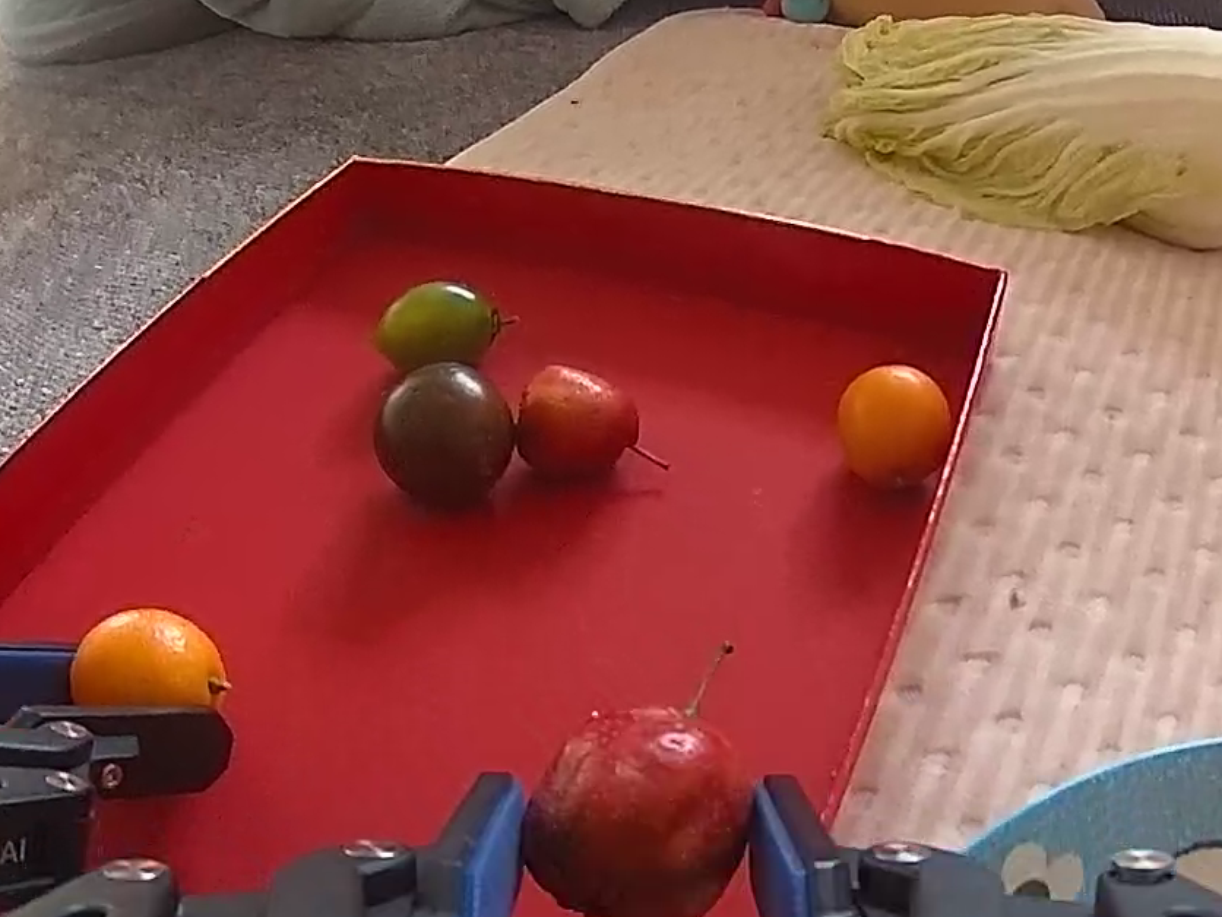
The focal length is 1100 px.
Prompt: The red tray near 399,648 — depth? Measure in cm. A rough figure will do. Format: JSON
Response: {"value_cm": 27}

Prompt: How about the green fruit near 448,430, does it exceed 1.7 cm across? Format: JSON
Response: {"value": true}

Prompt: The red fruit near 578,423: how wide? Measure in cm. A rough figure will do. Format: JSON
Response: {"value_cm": 3}

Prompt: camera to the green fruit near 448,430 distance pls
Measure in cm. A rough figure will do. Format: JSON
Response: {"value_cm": 28}

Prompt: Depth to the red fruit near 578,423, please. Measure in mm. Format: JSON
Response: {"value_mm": 288}

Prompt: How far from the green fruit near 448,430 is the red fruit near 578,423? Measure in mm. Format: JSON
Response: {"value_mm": 34}

